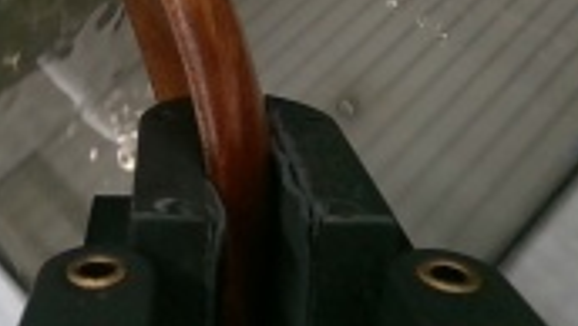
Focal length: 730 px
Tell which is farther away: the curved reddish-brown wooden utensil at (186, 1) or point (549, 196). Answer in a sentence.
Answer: From the camera's viewpoint, the farther of the curved reddish-brown wooden utensil at (186, 1) and point (549, 196) is point (549, 196).
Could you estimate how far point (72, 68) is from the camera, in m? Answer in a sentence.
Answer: Point (72, 68) sits 0.265 metres from the camera.
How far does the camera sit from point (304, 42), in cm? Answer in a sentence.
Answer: Point (304, 42) sits 29.1 centimetres from the camera.
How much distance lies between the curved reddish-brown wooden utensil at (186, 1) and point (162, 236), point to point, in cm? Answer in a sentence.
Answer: Measured in 3D, the distance from the curved reddish-brown wooden utensil at (186, 1) to point (162, 236) is 3.0 centimetres.
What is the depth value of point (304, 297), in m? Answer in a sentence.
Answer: The range from the camera to point (304, 297) is 0.077 metres.
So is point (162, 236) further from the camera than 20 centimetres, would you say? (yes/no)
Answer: no
